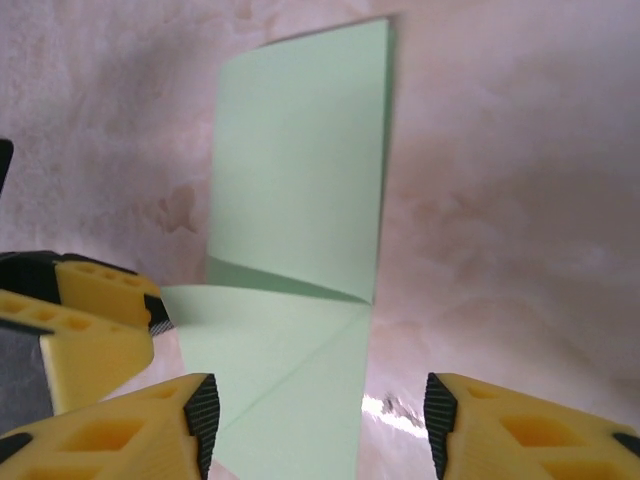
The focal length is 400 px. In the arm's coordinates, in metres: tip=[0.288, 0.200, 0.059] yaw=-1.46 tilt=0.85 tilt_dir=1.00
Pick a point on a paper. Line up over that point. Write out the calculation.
Paper: at (300, 160)
Going straight down, the gripper lands at: (418, 356)
Gap right in the picture ≈ -0.052 m
Gap up in the picture ≈ 0.073 m
Picture right, in the arm's axes = (cos(yaw), sin(yaw)) = (cos(-1.46), sin(-1.46)) = (0.111, -0.994)
Picture up, in the arm's axes = (-sin(yaw), cos(yaw)) = (0.994, 0.111)
Move = gap right × picture right + gap up × picture up = -0.052 × (0.111, -0.994) + 0.073 × (0.994, 0.111) = (0.067, 0.060) m
Goal = tip + move = (0.288, 0.200) + (0.067, 0.060) = (0.355, 0.260) m
Distance to move = √(0.067² + 0.060²) = 0.090 m
Lined up already (within 0.02 m)? 0.090 ≥ 0.02, so no
